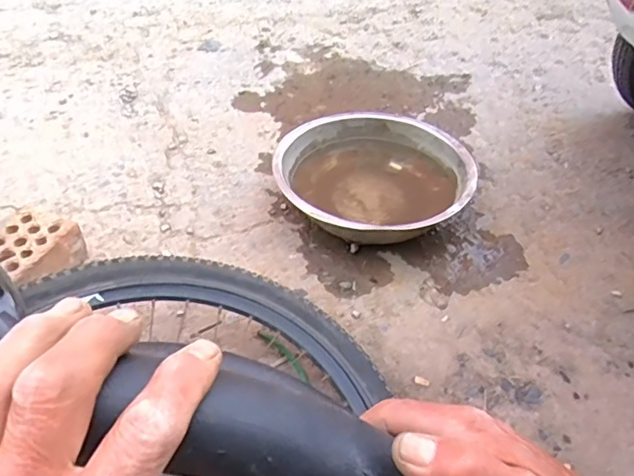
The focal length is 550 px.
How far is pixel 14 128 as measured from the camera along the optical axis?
1314mm

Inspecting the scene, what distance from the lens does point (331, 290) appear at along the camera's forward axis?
3.140ft

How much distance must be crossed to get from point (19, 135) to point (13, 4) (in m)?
0.810

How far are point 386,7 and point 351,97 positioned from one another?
0.617 m

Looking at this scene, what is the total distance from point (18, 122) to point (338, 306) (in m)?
0.939

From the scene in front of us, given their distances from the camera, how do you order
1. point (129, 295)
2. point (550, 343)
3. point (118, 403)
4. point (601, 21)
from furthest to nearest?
point (601, 21) → point (550, 343) → point (129, 295) → point (118, 403)

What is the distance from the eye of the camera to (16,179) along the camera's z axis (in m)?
1.171

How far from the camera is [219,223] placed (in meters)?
1.082

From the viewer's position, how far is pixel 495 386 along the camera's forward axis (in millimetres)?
826

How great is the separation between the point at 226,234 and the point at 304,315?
333 mm

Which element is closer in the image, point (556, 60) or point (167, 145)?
point (167, 145)

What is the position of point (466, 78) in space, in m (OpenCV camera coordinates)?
(0.410, -0.436, 1.477)

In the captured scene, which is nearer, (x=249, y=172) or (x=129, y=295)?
(x=129, y=295)

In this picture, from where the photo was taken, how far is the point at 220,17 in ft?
5.761

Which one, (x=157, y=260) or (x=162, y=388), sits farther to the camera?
(x=157, y=260)

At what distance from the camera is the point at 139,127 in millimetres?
1315

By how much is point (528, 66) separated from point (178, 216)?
107.2 centimetres

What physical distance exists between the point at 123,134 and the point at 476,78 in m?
0.938

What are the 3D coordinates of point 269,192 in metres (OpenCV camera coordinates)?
(-0.097, -0.095, 1.144)

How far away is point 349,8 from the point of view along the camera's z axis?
1814 millimetres

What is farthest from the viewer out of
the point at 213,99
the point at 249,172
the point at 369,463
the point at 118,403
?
the point at 213,99

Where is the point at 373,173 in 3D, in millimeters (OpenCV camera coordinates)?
(121, -137, 1158)

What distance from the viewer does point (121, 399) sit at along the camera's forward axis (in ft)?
0.740
